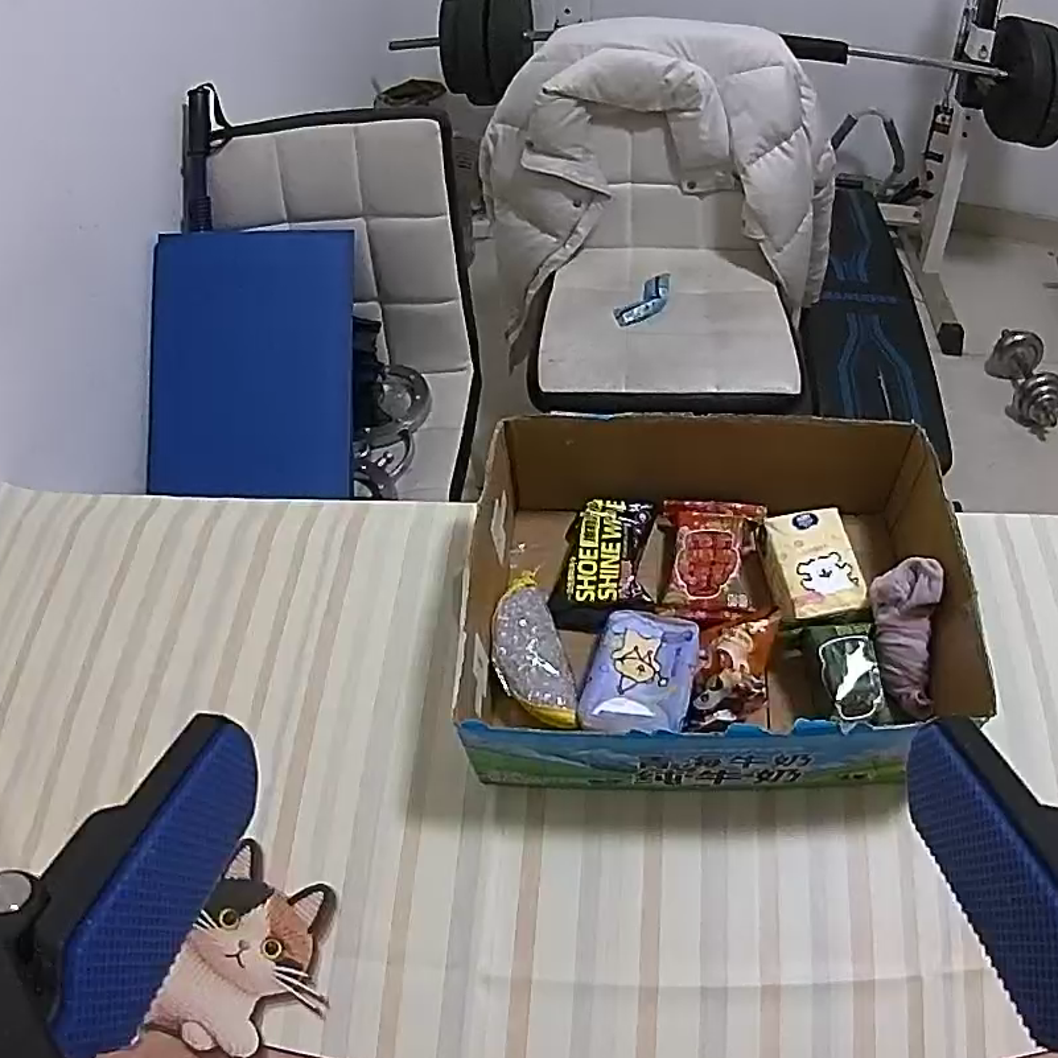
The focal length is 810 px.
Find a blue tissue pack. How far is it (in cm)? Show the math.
Position in the image: (639, 672)
Edge pixels: (589, 666), (692, 684)
Size in the image = sqrt((692 - 589)^2 + (684 - 666)^2) = 105 px
Physical size: about 7.3 cm
Depth = focal length * physical size / size in the image = 810 * 7.3 / 105 = 56.3 cm
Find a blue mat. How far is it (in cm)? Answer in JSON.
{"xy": [250, 355], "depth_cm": 104.2}
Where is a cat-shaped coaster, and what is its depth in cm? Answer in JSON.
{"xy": [237, 963], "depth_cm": 45.5}
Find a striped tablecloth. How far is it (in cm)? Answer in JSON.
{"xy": [204, 646], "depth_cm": 62.0}
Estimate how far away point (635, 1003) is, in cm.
44.3
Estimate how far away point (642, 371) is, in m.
1.256
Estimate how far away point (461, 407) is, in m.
1.218
